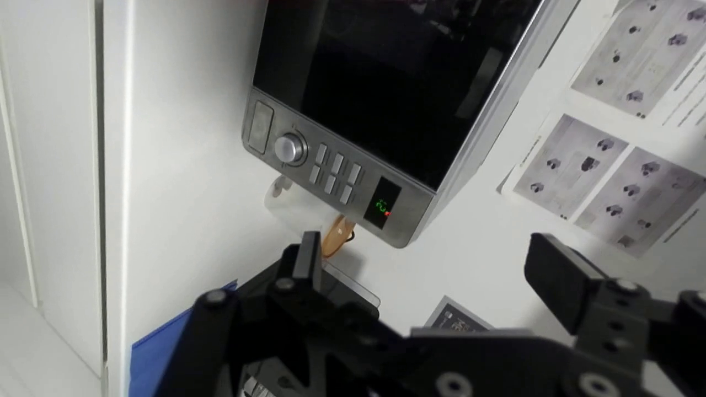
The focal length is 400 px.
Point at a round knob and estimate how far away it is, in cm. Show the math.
Position in the image: (288, 144)
Edge pixels: (274, 148), (304, 148)
Size in pixels = 304 - 274 = 30 px
True size: about 3.2 cm
Depth = focal length * true size / size in pixels = 400 * 3.2 / 30 = 42.7 cm
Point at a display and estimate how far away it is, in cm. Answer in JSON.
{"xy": [378, 211], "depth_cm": 38.8}
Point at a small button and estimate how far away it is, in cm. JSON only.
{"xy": [332, 178], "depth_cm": 40.5}
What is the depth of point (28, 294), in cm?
67.6
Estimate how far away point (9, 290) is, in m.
0.709
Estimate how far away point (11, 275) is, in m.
0.690
